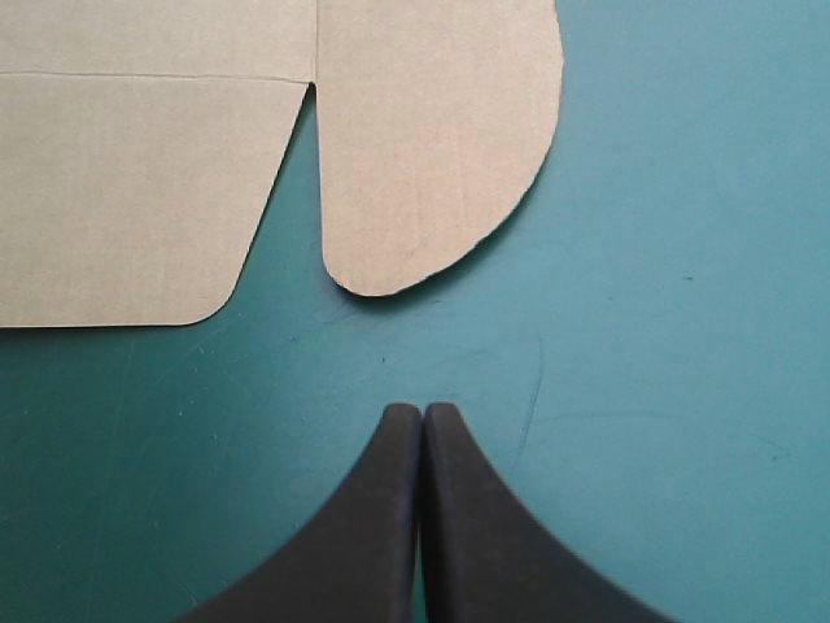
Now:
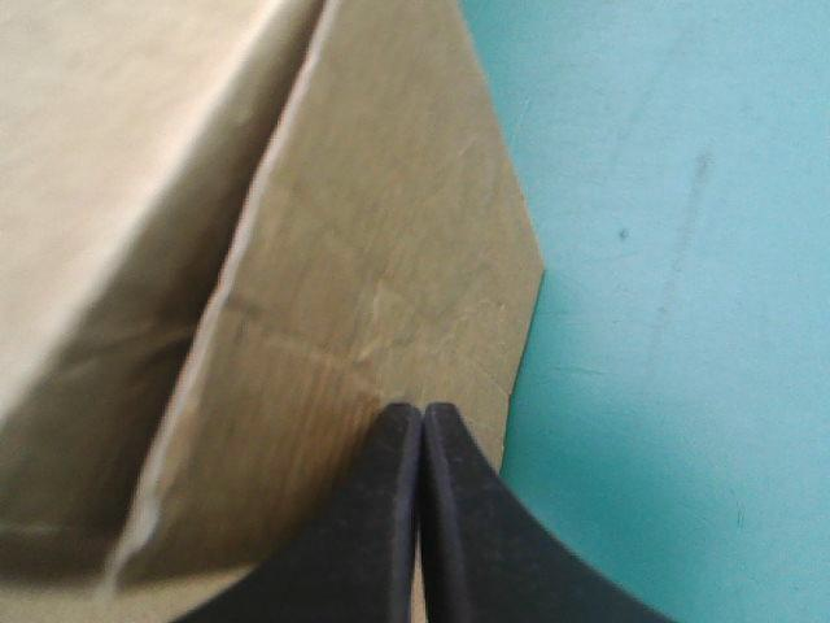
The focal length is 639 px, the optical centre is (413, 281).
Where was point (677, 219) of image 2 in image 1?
out of view
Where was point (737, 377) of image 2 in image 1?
out of view
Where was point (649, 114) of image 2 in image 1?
out of view
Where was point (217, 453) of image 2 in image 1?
out of view
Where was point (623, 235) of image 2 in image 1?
out of view
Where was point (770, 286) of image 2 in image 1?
out of view
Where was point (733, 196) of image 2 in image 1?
out of view
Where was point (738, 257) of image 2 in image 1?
out of view
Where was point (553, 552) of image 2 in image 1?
on the gripper
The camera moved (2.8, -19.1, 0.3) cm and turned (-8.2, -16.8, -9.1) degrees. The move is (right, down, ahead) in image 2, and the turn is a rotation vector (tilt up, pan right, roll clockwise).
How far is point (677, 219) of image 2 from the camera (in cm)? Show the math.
Same point in image 1: out of view, so can't triangulate
Depth ≈ 24.1 cm
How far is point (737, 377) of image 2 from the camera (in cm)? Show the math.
Same point in image 1: out of view, so can't triangulate
Depth ≈ 22.4 cm
